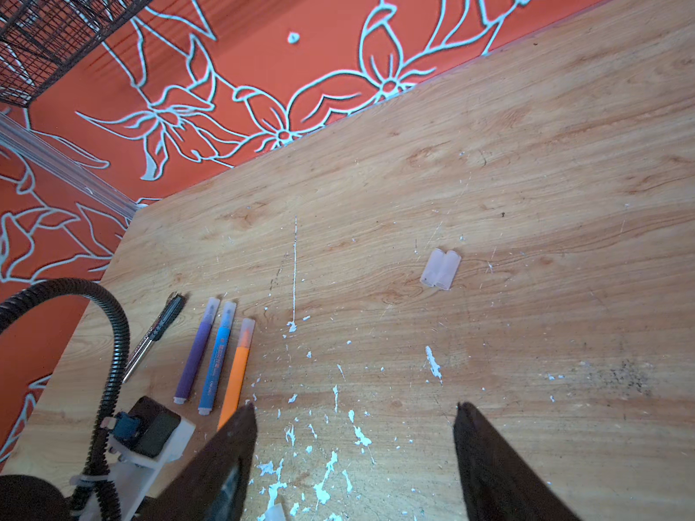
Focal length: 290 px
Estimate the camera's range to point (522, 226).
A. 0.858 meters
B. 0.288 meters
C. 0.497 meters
B.
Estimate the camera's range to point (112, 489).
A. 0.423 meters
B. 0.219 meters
B.
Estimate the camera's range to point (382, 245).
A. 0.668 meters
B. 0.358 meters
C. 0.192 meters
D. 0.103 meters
B.
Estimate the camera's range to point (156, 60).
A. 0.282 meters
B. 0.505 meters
B.
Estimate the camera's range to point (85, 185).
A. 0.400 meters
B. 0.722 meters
B.
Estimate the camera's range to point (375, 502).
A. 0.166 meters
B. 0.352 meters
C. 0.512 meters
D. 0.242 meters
D.
